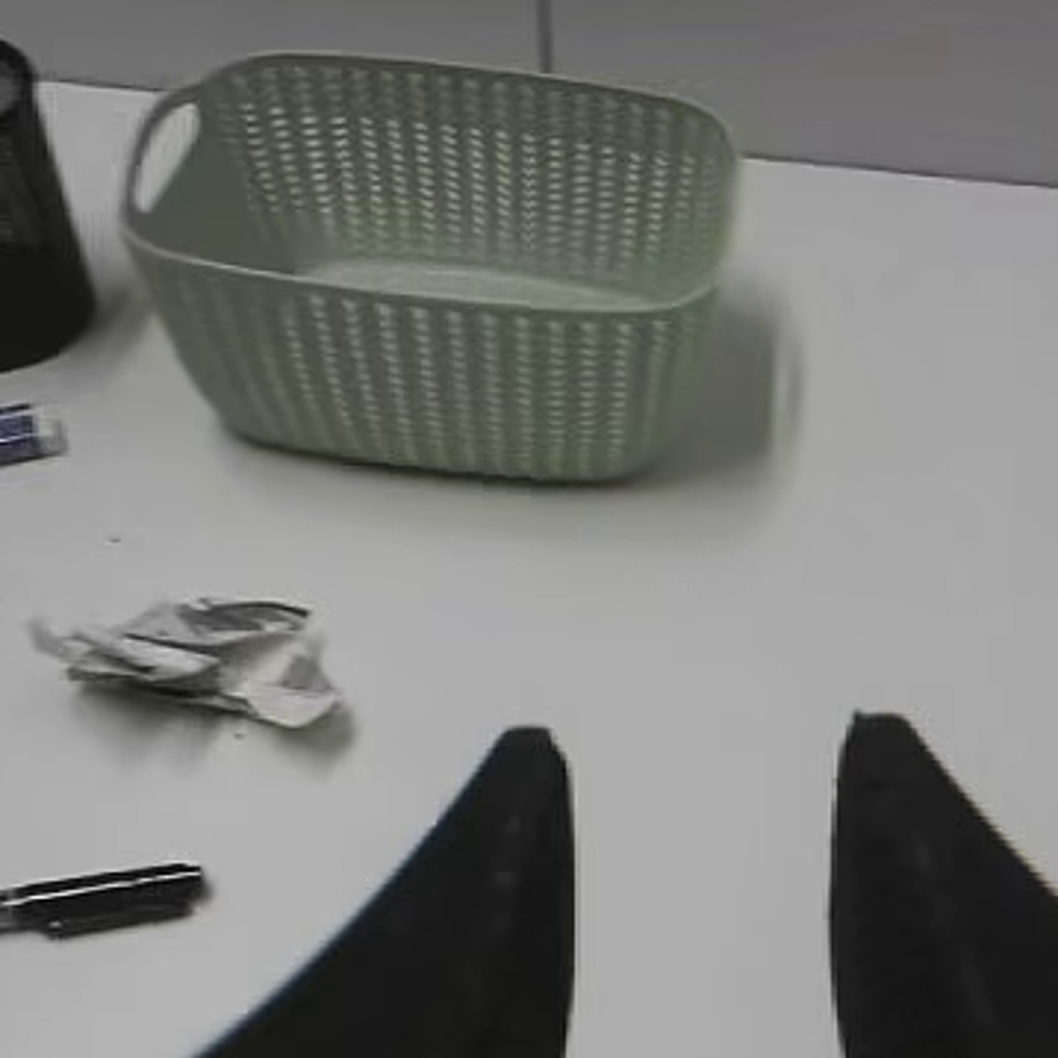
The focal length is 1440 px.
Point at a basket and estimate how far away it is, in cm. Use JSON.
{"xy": [440, 266], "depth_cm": 61.2}
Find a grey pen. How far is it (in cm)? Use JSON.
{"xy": [134, 897], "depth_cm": 39.7}
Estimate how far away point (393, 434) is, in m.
0.510
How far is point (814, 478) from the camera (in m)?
0.539
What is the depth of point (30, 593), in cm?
47.6
